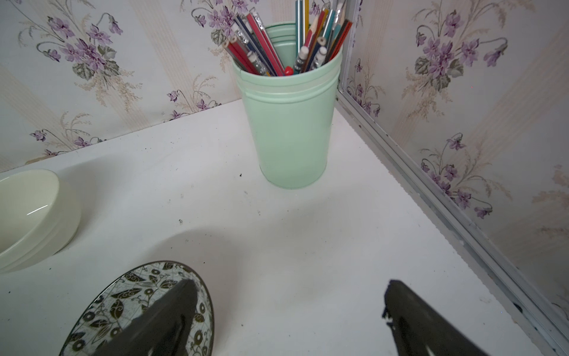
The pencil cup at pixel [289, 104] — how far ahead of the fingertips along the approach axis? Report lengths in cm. 12.2 cm
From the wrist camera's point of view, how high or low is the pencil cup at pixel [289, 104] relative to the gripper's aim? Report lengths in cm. Up 6.2 cm
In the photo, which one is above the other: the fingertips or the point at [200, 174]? The point at [200, 174]
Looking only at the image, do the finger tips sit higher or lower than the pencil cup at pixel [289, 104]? Lower
